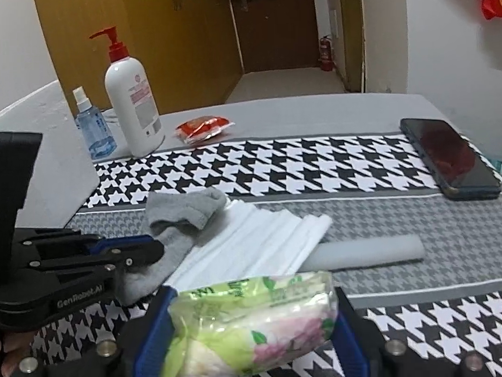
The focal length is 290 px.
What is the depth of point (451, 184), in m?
0.229
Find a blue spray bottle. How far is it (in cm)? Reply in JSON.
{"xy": [93, 131], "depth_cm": 41.5}
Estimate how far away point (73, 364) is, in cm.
6.7
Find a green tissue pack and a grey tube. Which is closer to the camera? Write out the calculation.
Green tissue pack: pixel (250, 329), depth: about 10.0 cm
Grey tube: pixel (371, 254), depth: about 19.6 cm
Compare the depths: 10.0 < 19.6
Closer: green tissue pack
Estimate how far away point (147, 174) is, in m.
0.359
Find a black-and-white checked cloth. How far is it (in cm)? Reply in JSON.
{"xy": [297, 165], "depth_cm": 31.2}
